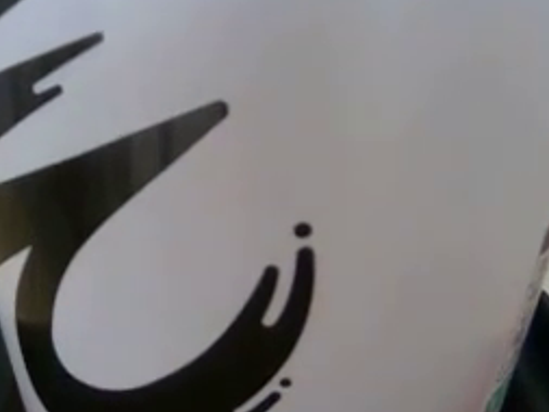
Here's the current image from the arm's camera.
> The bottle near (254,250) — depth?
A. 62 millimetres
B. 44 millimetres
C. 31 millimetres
A
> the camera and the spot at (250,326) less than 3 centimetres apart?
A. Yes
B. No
B
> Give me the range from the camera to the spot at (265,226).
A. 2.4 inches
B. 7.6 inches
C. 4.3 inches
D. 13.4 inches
A
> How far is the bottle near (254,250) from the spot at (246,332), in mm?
8 millimetres.
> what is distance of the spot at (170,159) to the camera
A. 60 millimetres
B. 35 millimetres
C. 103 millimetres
A
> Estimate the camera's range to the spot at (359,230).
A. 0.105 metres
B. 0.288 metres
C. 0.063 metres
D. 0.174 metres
C
